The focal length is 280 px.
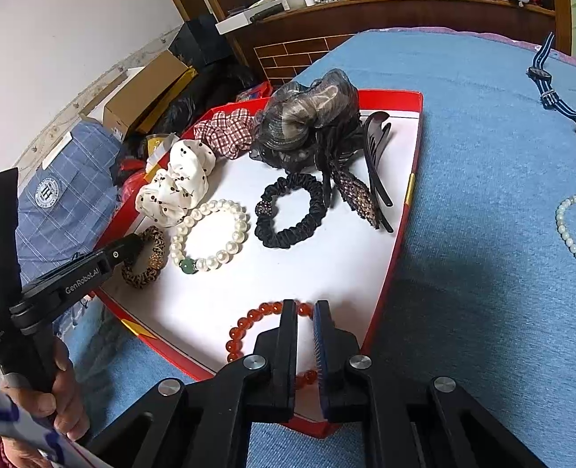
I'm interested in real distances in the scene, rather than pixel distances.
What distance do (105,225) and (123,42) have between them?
98.4cm

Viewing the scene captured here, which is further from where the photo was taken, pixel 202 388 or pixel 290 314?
pixel 290 314

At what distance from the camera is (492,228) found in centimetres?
14.1

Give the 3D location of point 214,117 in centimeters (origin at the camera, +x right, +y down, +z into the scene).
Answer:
(-8.4, -13.2, 28.5)

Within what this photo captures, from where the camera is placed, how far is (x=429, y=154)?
199 mm

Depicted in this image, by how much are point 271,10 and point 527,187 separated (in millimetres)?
1003

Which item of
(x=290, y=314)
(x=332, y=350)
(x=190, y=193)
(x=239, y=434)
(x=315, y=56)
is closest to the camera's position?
(x=239, y=434)

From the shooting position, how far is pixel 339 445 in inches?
4.10

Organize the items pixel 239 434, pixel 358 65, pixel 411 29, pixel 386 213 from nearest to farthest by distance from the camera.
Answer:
pixel 239 434, pixel 386 213, pixel 358 65, pixel 411 29

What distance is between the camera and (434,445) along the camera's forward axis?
1.87 inches

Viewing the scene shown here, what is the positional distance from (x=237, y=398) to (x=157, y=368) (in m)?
0.142

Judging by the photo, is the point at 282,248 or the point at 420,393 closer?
the point at 420,393

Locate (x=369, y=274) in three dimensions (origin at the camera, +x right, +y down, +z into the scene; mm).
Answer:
(47, 23, 151)

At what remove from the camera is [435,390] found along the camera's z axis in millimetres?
60

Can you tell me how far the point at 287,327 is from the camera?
100mm

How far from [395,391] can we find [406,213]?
111 millimetres

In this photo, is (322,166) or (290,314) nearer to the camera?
(290,314)

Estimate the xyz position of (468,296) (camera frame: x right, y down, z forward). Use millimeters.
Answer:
(99, 35, 125)

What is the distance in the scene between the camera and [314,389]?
122 millimetres

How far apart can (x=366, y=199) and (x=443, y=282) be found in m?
0.067

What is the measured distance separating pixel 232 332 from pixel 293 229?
7.6 cm

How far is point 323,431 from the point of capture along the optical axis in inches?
3.56

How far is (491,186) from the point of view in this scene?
159 millimetres
